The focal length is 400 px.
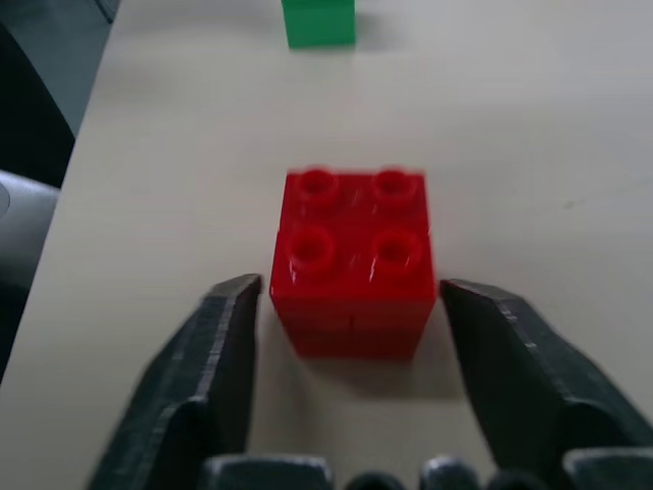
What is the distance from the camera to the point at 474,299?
0.298 ft

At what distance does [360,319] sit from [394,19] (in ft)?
0.546

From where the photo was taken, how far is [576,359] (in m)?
0.065

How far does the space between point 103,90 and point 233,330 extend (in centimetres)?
15.8

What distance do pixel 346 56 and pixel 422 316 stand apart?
139 millimetres

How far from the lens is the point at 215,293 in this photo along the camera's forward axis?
89 mm

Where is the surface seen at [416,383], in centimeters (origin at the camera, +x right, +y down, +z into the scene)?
(2.4, 3.5, 10.1)

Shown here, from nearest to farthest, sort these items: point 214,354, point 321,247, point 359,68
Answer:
point 214,354 < point 321,247 < point 359,68

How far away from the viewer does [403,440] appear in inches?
3.69

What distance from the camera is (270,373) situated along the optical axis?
0.348ft

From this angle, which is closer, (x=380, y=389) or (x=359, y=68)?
(x=380, y=389)

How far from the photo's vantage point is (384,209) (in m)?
0.091

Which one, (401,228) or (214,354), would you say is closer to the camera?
(214,354)

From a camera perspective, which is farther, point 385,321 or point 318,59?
point 318,59

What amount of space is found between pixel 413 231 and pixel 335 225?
0.69 inches

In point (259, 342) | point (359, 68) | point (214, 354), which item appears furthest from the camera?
point (359, 68)

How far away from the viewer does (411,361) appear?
0.344 ft

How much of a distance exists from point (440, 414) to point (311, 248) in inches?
2.00

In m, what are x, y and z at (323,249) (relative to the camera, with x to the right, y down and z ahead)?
(0.001, 0.001, 0.087)

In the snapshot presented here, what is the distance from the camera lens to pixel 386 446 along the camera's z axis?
0.094 meters

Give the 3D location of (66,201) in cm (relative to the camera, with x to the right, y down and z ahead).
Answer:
(-9.3, -1.6, 14.5)

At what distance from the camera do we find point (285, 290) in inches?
3.29
